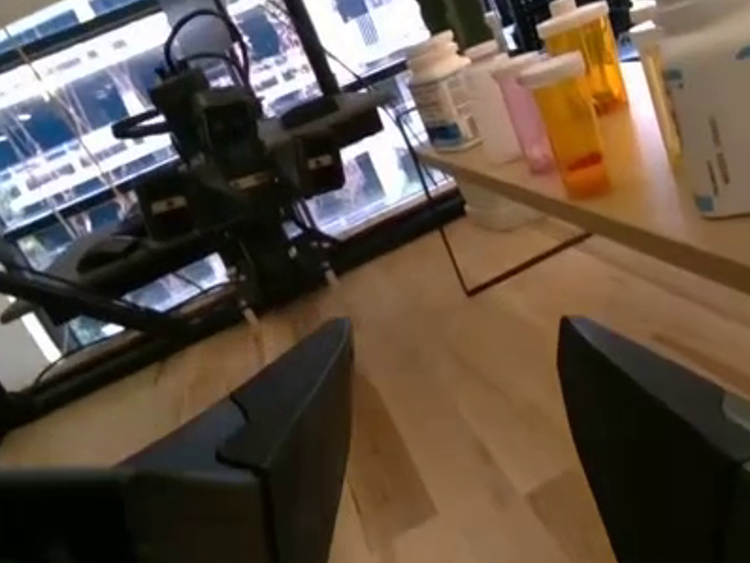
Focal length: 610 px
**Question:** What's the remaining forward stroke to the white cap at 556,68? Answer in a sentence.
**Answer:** The forward offset of the white cap at 556,68 from the gripper's fingertips along the tool axis is 16.8 cm.

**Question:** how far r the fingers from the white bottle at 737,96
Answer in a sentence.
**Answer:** Measured from the fingertips, the white bottle at 737,96 is 13.3 cm away.

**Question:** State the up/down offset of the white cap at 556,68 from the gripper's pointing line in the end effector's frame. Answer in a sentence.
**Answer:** On the wrist cam picture, the white cap at 556,68 is away from where the fingers aim, vertically, by 3.2 cm up.

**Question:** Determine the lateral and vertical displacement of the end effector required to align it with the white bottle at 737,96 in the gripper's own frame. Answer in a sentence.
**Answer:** To line the gripper up with the white bottle at 737,96 in its own frame, it should move 9.1 cm right and 3.1 cm up.

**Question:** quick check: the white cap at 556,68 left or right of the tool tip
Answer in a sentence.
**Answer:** The white cap at 556,68 lies to the gripper's right.

